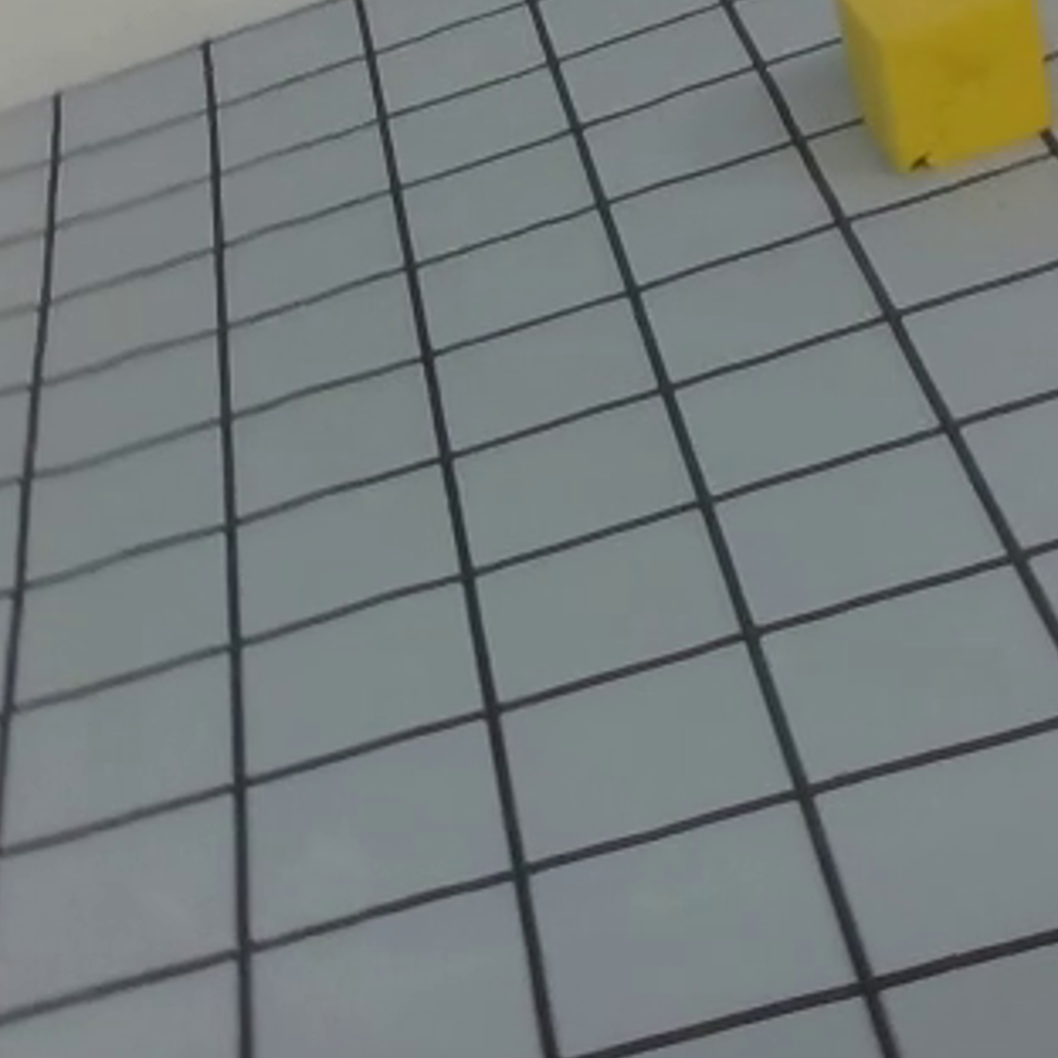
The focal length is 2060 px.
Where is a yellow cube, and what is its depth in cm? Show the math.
Pixel: (937, 18)
Endpoints: (855, 80), (1039, 19)
Size in pixels = sqrt((1039 - 855)^2 + (80 - 19)^2) = 194 px
True size ≈ 4.2 cm
Distance from the camera = focal length * true size / size in pixels = 2060 * 4.2 / 194 = 44.6 cm
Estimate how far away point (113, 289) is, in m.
0.556
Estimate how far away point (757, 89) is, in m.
0.531
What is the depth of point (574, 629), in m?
0.398
